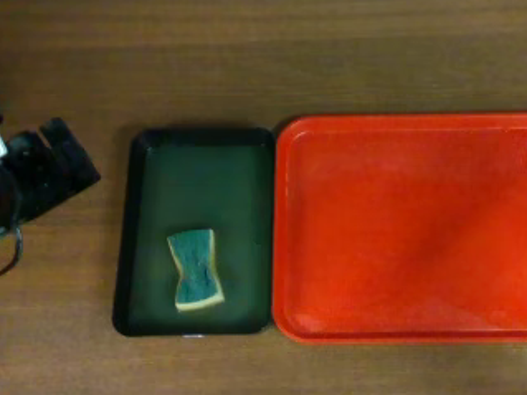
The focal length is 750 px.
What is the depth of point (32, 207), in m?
0.64
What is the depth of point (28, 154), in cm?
63.6
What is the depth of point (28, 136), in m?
0.63
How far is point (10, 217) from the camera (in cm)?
60.3
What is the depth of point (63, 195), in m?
0.64
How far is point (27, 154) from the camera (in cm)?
63.6
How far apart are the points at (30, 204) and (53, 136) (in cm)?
6.5
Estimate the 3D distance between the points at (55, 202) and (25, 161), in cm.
4.2
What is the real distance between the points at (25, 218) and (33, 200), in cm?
1.7
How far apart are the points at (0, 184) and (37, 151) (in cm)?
6.0
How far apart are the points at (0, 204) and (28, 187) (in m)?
0.06
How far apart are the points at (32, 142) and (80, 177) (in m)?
0.05
